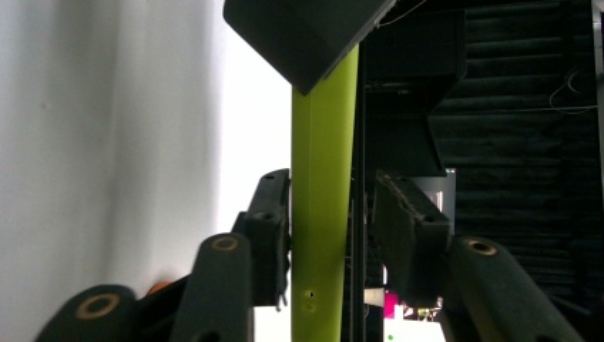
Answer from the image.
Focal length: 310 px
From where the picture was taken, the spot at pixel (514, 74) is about 2.78 m away.
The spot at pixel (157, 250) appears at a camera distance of 0.15 m.
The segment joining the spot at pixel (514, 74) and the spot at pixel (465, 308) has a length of 3.43 m.
